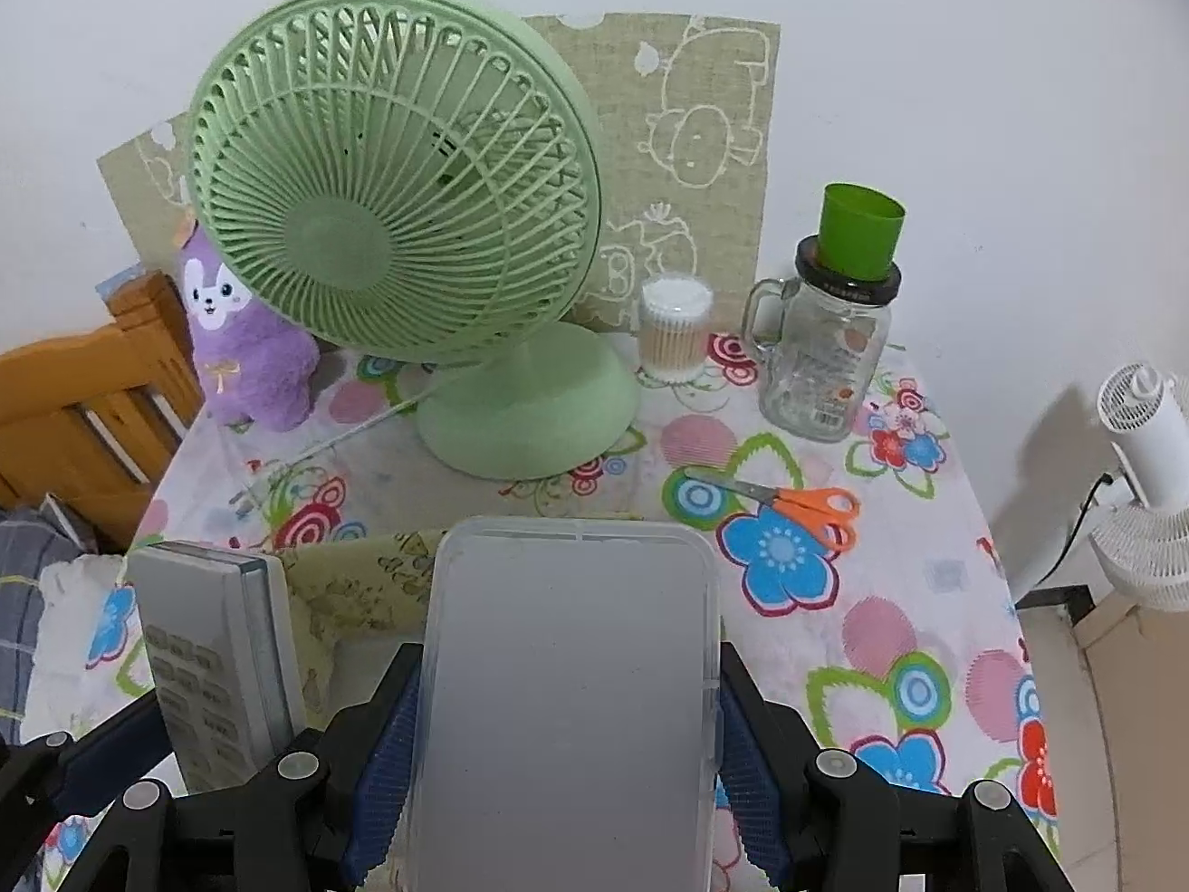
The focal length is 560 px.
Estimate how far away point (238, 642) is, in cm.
10.1
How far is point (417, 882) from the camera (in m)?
0.09
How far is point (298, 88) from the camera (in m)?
0.14
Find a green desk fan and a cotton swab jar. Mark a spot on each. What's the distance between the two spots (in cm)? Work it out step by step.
Green desk fan: pixel (391, 174), depth ≈ 17.5 cm
Cotton swab jar: pixel (673, 317), depth ≈ 38.7 cm
Offset across the image ≈ 14.5 cm
Depth offset = 38.7 - 17.5 = 21.2 cm
Distance = sqrt(offset across the image^2 + depth offset^2) = sqrt(14.5^2 + 21.2^2) = 25.7 cm
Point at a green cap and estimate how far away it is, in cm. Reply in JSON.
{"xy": [859, 226], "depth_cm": 25.9}
